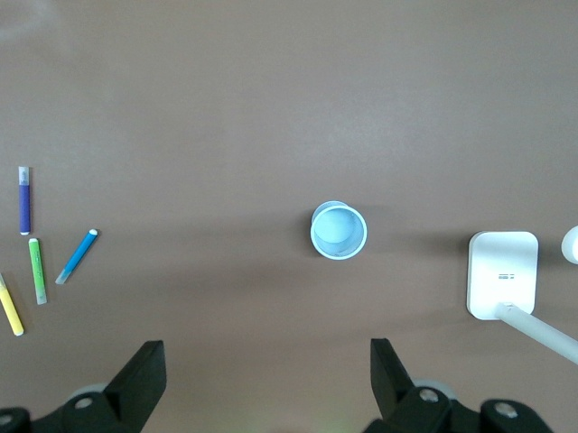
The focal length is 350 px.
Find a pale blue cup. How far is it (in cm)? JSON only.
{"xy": [338, 229], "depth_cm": 64.8}
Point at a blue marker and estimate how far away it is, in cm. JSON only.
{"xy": [76, 256], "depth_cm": 68.0}
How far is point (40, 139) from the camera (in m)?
0.663
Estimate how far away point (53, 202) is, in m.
0.677
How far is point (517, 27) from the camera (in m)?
0.597
